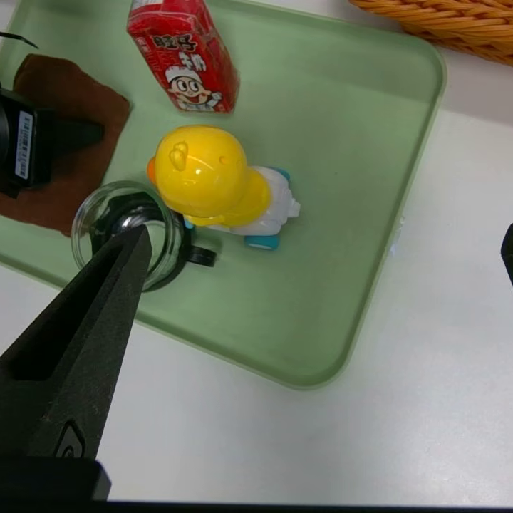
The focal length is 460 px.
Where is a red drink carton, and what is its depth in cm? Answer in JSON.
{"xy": [172, 30], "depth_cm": 28.8}
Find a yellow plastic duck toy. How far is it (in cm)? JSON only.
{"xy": [232, 197], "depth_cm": 26.4}
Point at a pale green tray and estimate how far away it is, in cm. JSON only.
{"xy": [330, 120], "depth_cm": 35.1}
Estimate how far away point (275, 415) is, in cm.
33.0
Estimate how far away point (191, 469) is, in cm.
33.6
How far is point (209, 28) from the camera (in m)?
0.300
